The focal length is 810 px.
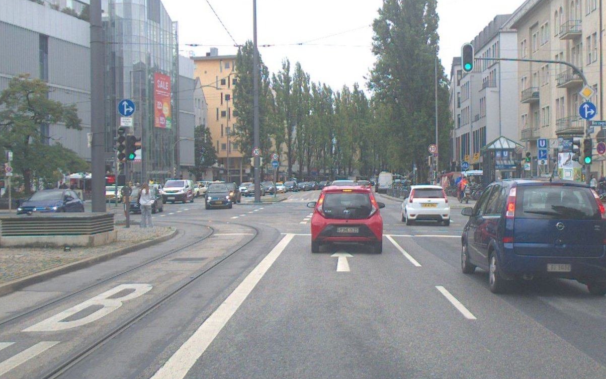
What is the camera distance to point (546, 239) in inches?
420

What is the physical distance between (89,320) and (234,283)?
11.0 ft

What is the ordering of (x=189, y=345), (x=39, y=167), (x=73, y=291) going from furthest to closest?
(x=39, y=167) → (x=73, y=291) → (x=189, y=345)

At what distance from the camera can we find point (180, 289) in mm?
11771

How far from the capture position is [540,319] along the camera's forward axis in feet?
30.0

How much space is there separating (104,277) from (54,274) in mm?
786

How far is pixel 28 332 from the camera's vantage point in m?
8.37

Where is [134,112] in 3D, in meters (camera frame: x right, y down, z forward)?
(-5.95, -2.58, 29.06)

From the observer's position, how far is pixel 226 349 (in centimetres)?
761

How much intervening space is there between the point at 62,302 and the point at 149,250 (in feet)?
27.0

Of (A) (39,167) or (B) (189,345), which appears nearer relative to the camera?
(B) (189,345)

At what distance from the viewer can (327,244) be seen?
17761 millimetres

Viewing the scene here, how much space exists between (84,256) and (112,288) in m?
4.14

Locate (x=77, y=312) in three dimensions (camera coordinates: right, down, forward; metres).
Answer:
(-2.66, 1.38, 9.80)

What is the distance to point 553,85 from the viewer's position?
75.9 metres

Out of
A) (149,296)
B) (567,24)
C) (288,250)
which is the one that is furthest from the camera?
(567,24)

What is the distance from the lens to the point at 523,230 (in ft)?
35.2

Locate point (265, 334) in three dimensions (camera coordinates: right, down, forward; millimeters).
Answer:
(-382, 1409, 8361)

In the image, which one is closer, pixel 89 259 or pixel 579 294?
pixel 579 294

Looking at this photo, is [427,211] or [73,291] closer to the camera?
[73,291]

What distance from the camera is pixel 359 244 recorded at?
1765 cm

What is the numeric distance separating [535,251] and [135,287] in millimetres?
5748

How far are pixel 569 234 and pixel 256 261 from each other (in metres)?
6.79
